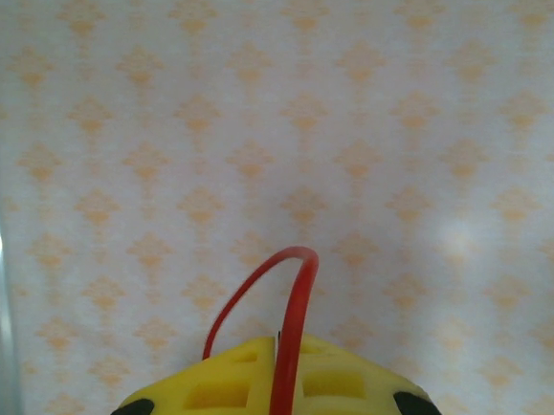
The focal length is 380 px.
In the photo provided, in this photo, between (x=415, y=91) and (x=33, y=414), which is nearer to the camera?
(x=415, y=91)

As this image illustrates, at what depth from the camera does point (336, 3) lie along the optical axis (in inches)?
18.57

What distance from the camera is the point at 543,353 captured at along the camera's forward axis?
53.3cm

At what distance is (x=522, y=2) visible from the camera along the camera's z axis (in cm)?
46.5

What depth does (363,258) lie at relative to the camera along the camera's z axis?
0.522 metres

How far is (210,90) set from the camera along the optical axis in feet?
1.619

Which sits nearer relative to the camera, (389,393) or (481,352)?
(389,393)

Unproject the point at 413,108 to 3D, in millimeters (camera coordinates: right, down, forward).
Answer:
(179, -129, 491)

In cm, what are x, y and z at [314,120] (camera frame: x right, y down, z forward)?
(4.9, -11.4, 49.7)

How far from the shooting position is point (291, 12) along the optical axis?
47.6 cm

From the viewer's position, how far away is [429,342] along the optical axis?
536 millimetres

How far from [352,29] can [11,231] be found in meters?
0.537

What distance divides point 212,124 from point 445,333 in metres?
0.438

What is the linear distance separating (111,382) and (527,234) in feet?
2.080

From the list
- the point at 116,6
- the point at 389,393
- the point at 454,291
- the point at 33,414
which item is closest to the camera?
the point at 389,393

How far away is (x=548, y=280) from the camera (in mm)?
518

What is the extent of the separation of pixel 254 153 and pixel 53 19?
1.012ft

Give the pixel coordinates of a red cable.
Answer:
(292, 345)
